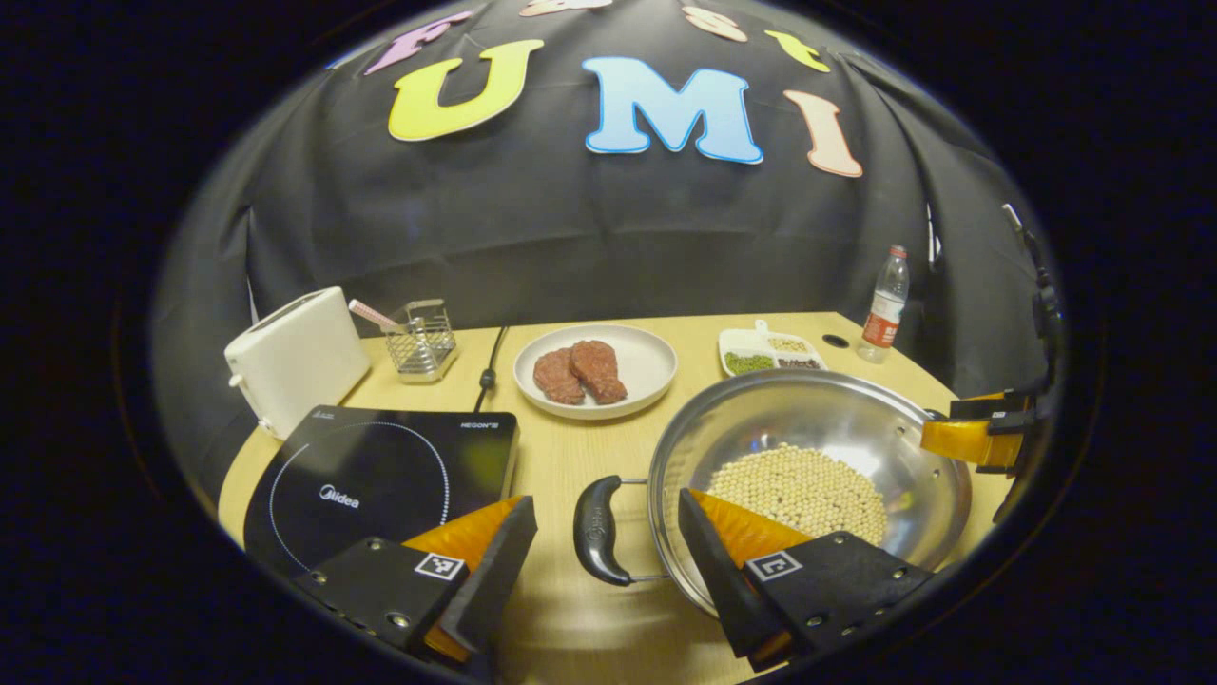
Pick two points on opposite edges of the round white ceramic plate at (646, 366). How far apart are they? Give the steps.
Physical span ≈ 21.2 cm
Edge pixels: (513, 372), (675, 372)
Span in the image = 675 − 513 = 162 px
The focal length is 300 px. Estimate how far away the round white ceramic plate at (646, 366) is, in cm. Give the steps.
Depth = focal length × physical span ÷ span in the image = 300 × 21.2 ÷ 162 = 39.3 cm
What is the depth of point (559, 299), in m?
0.596
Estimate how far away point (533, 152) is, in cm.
43.7
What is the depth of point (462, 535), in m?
0.096
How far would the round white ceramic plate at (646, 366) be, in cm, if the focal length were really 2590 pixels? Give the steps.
Depth = focal length × physical span ÷ span in the image = 2590 × 21.2 ÷ 162 = 338.9 cm
